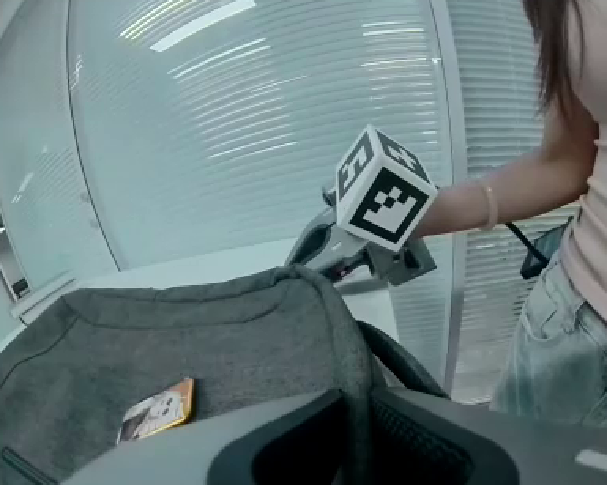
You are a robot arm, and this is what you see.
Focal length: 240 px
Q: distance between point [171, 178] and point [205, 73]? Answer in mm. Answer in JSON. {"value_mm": 293}
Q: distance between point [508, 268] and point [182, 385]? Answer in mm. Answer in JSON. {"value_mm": 777}
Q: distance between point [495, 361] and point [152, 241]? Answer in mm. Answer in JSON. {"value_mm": 1294}
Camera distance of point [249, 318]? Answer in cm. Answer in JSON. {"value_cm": 20.8}
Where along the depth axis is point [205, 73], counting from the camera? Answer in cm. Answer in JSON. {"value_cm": 54.3}
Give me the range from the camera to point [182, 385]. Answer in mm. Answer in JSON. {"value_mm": 154}
